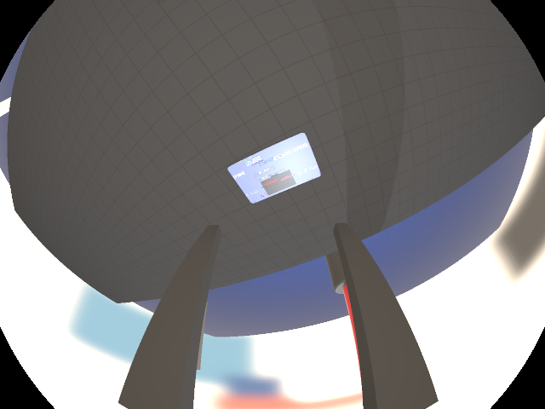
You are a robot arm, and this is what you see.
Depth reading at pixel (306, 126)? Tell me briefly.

Somewhere near 0.162 m.

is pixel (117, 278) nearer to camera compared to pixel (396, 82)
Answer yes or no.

no

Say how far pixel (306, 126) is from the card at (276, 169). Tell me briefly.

About 0.054 m, straight-line.

